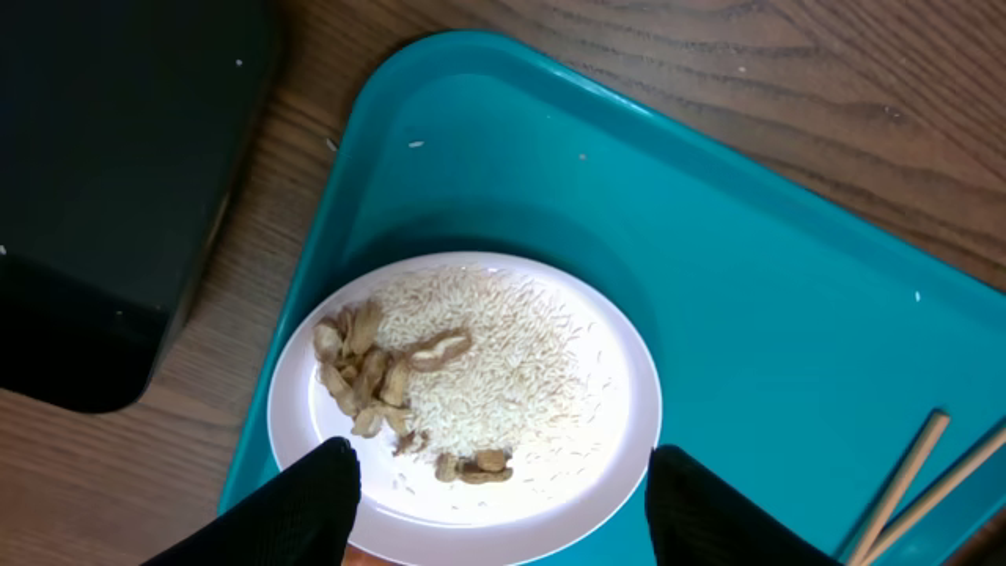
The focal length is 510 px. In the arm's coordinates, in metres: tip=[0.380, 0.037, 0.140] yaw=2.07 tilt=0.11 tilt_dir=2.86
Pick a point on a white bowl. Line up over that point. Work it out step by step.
White bowl: at (428, 521)
Spot straight below the gripper: (479, 249)
Gap right in the picture ≈ -0.028 m
Gap up in the picture ≈ -0.161 m
Picture right, in the arm's axes = (cos(yaw), sin(yaw)) = (cos(2.07), sin(2.07)) = (-0.479, 0.878)
Picture up, in the arm's axes = (-sin(yaw), cos(yaw)) = (-0.878, -0.479)
Move = gap right * picture right + gap up * picture up = -0.028 * (-0.479, 0.878) + (-0.161) * (-0.878, -0.479) = (0.155, 0.053) m
Target = tip + move = (0.380, 0.037) + (0.155, 0.053) = (0.535, 0.090) m
Length of the move = sqrt(0.155^2 + 0.053^2) = 0.164 m
Lined up before moving (within 0.02 m)? 0.164 >= 0.02, so no
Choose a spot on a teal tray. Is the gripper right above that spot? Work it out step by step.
Teal tray: at (819, 332)
Spot straight below the gripper: (479, 249)
Gap right in the picture ≈ 0.173 m
Gap up in the picture ≈ -0.049 m
Picture right, in the arm's axes = (cos(yaw), sin(yaw)) = (cos(2.07), sin(2.07)) = (-0.479, 0.878)
Picture up, in the arm's axes = (-sin(yaw), cos(yaw)) = (-0.878, -0.479)
Move = gap right * picture right + gap up * picture up = 0.173 * (-0.479, 0.878) + (-0.049) * (-0.878, -0.479) = (-0.040, 0.175) m
Target = tip + move = (0.380, 0.037) + (-0.040, 0.175) = (0.340, 0.212) m
Length of the move = sqrt((-0.040)^2 + 0.175^2) = 0.180 m
Lined up (within 0.02 m)? 0.180 >= 0.02, so no
